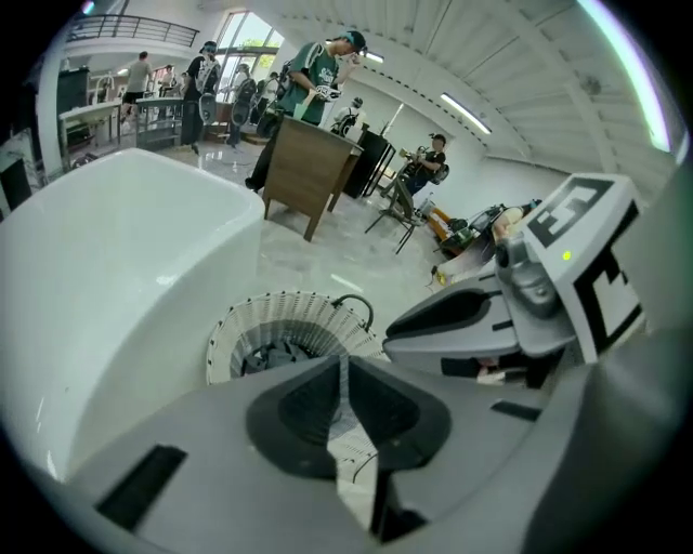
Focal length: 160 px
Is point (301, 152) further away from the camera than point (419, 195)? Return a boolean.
False
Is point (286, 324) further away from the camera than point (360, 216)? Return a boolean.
False
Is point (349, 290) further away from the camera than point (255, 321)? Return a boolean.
True
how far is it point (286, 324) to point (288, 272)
0.524 m
